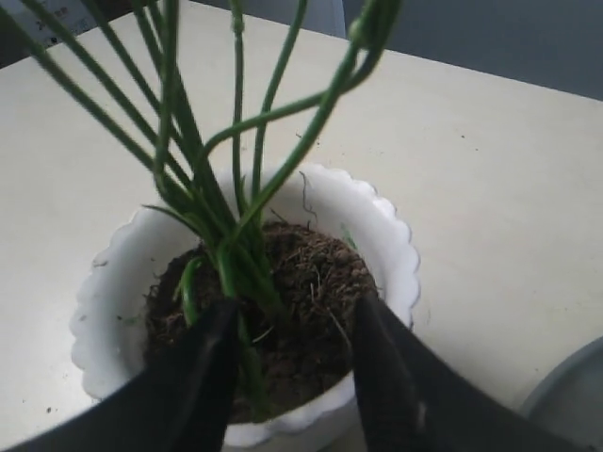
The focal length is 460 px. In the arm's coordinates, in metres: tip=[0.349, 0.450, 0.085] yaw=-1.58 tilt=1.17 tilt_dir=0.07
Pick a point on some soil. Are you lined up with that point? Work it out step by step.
Soil: at (311, 282)
Spot straight below the gripper: below the image
Gap right in the image ≈ -0.004 m
Gap up in the image ≈ 0.055 m
Image right, in the arm's axes = (cos(yaw), sin(yaw)) = (cos(-1.58), sin(-1.58)) = (-0.009, -1.000)
Image up, in the arm's axes = (-sin(yaw), cos(yaw)) = (1.000, -0.009)
Move = gap right * image right + gap up * image up = -0.004 * (-0.009, -1.000) + 0.055 * (1.000, -0.009) = (0.055, 0.004) m
Target = tip + move = (0.349, 0.450) + (0.055, 0.004) = (0.404, 0.454) m
Distance to move = sqrt(0.055^2 + 0.004^2) = 0.055 m
Lined up (within 0.02 m)? 0.055 >= 0.02, so no
